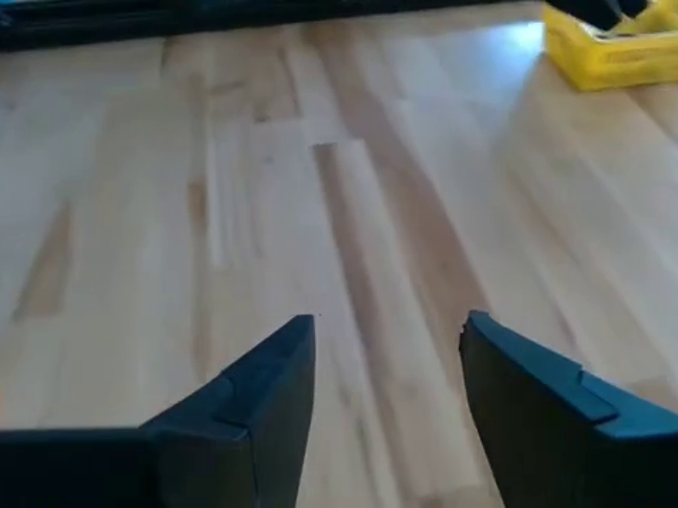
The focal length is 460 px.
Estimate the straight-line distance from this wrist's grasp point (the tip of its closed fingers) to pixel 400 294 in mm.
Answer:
192

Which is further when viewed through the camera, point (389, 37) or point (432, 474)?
point (389, 37)

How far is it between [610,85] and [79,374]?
0.502 metres

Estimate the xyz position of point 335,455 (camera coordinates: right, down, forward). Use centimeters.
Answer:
(-0.2, 10.5, 23.9)

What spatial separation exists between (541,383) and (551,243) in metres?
0.282

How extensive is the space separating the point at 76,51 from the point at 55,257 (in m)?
0.294

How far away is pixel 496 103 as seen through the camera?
1.398ft

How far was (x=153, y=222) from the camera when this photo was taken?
34.1 centimetres

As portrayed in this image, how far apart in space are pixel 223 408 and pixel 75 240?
1.055ft

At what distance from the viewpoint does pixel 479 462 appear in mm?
235

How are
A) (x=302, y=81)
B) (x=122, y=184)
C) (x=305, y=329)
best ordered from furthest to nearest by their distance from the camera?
(x=302, y=81)
(x=122, y=184)
(x=305, y=329)

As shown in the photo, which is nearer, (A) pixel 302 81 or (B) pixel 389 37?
(A) pixel 302 81

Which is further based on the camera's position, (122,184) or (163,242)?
(122,184)

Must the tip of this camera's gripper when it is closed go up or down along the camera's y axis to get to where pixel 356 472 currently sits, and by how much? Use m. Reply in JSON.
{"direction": "down", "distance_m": 0.093}

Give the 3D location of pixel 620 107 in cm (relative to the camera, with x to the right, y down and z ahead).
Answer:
(26.4, -13.7, 41.9)

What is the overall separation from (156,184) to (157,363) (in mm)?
157

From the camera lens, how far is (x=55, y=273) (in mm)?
314

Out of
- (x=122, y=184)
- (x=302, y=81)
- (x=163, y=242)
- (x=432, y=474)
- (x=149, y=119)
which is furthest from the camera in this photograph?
(x=302, y=81)

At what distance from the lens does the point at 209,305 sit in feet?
0.971

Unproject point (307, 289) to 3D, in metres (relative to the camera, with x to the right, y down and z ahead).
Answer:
(-0.021, 0.024, 0.302)

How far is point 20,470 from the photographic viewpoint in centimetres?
3.5

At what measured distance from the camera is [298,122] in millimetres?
414

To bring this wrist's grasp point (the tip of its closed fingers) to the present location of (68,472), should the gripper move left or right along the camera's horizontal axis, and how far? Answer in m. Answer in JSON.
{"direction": "left", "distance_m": 0.034}

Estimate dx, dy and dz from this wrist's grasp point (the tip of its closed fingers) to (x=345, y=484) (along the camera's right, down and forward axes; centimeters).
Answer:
(-1.0, 9.8, 12.1)

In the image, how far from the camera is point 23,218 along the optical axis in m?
0.345

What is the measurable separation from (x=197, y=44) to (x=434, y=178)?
31.8 cm

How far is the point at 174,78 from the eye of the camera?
460 mm
